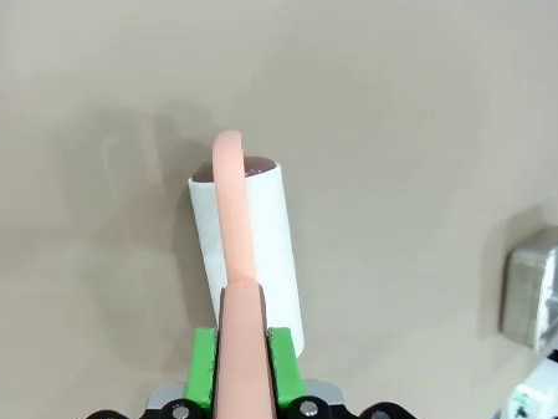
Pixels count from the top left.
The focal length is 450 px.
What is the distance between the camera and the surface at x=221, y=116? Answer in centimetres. Somewhere near 23.8 cm.
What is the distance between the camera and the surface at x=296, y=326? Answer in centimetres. Somewhere near 22.3 cm.
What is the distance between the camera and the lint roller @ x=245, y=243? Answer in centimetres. Somewhere near 15.4 cm.
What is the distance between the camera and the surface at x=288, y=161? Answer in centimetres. Somewhere near 26.8 cm.
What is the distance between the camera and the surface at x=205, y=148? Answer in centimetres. Somewhere near 23.4 cm.
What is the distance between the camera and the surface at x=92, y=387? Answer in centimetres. Somewhere near 20.6 cm.
